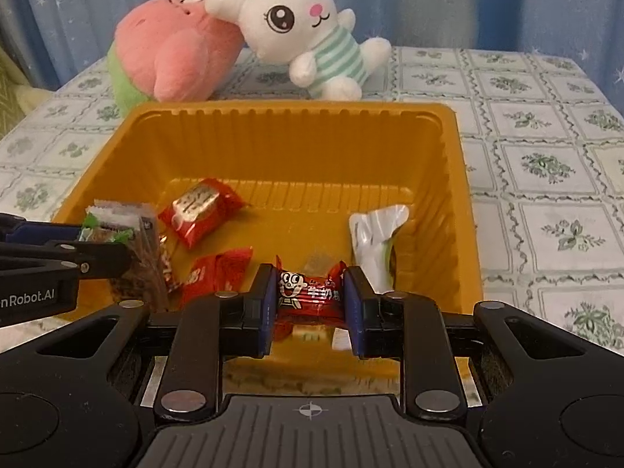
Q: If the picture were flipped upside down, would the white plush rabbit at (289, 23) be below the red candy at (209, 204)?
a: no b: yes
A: b
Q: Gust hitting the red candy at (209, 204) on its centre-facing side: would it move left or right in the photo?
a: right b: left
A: b
